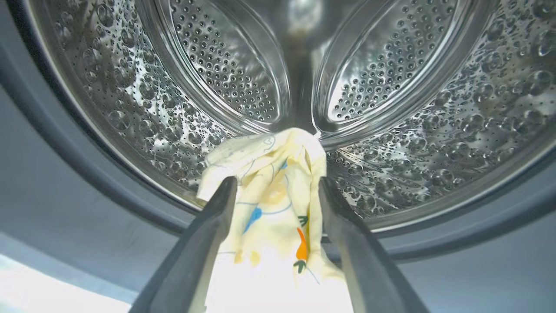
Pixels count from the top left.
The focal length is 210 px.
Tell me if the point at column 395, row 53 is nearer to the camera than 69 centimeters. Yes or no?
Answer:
Yes
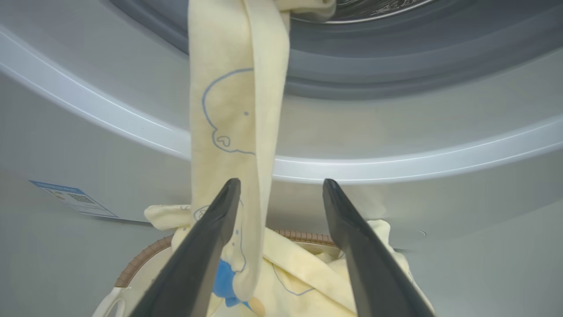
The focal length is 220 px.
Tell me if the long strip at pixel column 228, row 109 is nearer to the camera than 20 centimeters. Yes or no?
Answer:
Yes
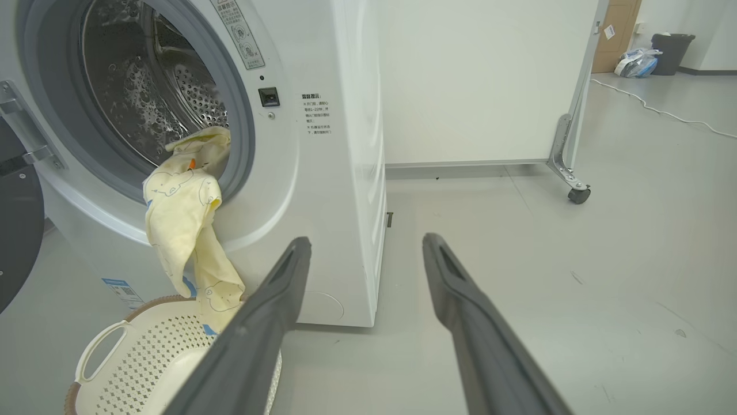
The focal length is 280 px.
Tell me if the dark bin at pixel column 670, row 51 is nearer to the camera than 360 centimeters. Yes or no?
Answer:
Yes
